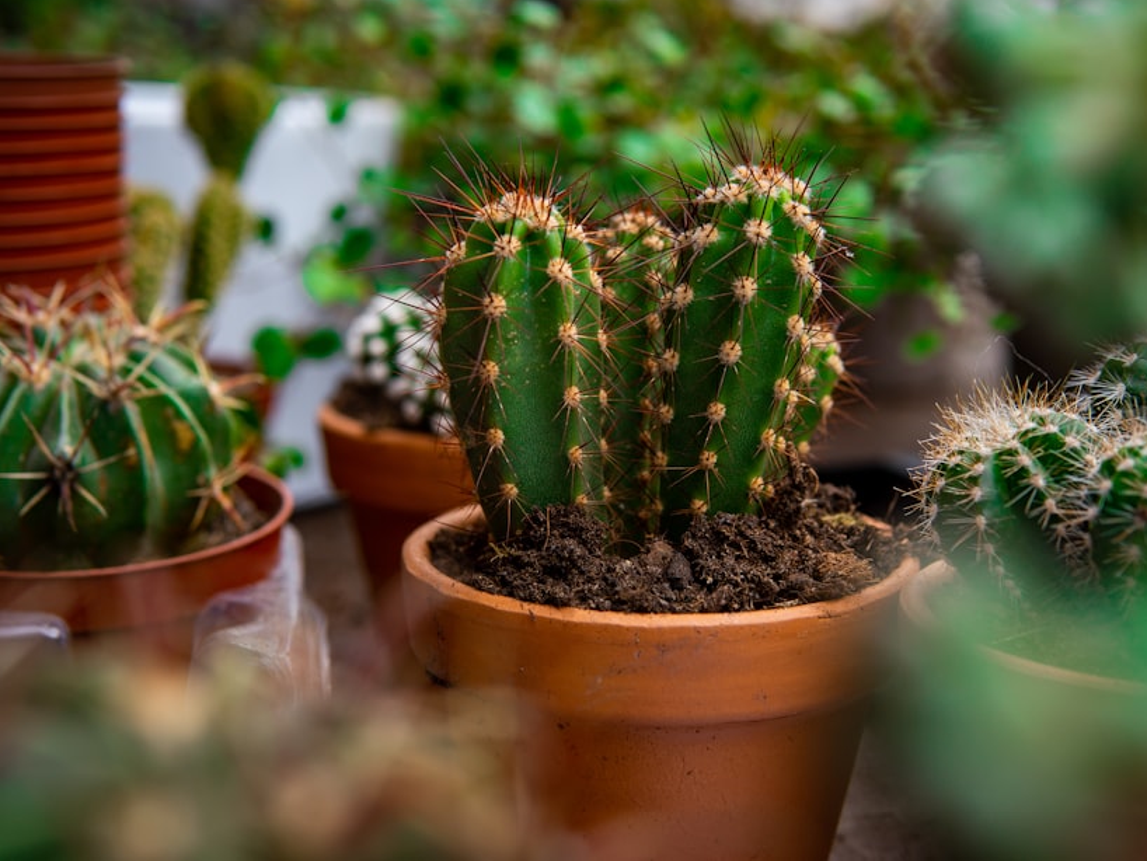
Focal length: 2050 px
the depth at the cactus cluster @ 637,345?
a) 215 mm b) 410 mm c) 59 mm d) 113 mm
b)
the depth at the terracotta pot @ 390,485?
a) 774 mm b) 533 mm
b)
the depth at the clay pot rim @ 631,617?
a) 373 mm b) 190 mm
a)
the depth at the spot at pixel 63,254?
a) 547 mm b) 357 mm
a)
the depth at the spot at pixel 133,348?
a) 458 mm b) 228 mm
a)
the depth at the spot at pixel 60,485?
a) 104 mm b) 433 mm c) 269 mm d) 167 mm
b)
